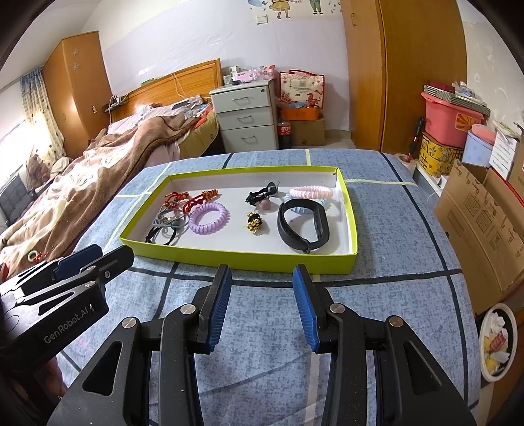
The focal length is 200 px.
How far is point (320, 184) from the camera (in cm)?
27.6
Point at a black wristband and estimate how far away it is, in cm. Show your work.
Pixel: (290, 237)
Edges: (277, 226), (328, 226)
Span in pixels = 328 − 277 = 51 px
True span ≈ 5.3 cm
Depth = focal length × true span ÷ span in pixels = 200 × 5.3 ÷ 51 = 20.8 cm
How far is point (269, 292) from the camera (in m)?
0.176
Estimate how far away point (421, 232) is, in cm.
18.9
